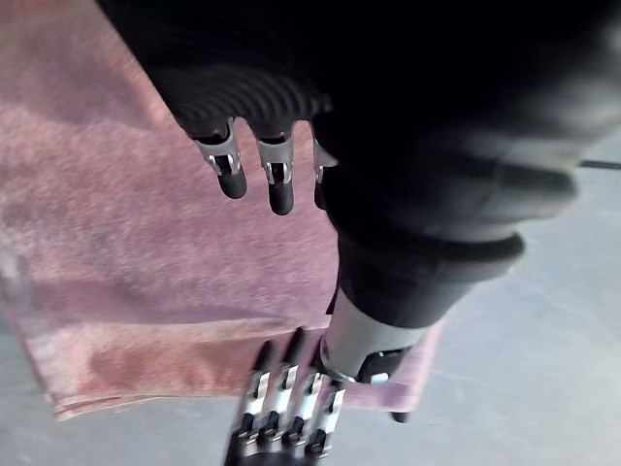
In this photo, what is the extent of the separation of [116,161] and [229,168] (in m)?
0.099

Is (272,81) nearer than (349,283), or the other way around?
(272,81)

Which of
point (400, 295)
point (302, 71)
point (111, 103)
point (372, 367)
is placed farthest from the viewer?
point (111, 103)

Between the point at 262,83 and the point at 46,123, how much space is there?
197mm

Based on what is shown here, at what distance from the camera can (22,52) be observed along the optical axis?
0.159 meters

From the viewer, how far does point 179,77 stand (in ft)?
0.236

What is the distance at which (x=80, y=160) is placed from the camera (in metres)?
0.196

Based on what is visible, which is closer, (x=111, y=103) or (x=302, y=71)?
(x=302, y=71)

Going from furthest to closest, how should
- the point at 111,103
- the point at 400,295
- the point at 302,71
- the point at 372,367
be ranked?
the point at 111,103, the point at 372,367, the point at 400,295, the point at 302,71

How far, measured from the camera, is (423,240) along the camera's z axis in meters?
0.065

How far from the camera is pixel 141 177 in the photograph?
8.00 inches

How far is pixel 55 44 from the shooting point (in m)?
0.158

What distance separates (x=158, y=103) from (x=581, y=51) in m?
0.187

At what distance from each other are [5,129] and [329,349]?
23.6cm

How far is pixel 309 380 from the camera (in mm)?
218

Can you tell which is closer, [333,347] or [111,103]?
[333,347]

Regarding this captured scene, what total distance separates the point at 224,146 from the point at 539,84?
12.1 centimetres

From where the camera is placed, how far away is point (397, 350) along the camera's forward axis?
10.7cm

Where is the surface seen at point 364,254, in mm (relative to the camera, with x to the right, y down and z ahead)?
(12, 3, 76)

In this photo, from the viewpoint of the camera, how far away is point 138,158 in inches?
7.79

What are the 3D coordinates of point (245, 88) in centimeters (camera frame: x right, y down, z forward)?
(-1.8, -3.7, 7.1)

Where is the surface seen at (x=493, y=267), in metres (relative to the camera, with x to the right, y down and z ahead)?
(0.044, 0.006, 0.075)

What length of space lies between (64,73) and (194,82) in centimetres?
15.7
